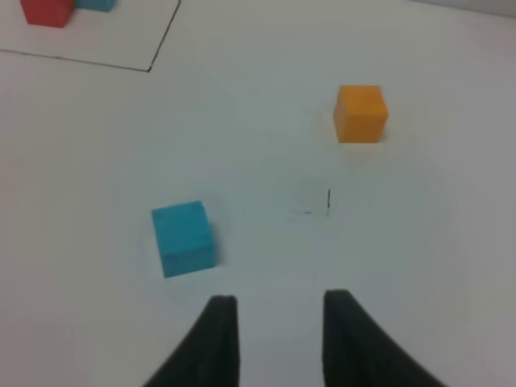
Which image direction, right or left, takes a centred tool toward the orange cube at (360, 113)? right
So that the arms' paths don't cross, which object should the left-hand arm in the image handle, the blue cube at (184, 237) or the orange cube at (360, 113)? the blue cube
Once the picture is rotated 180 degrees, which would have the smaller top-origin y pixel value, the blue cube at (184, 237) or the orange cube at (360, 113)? the blue cube
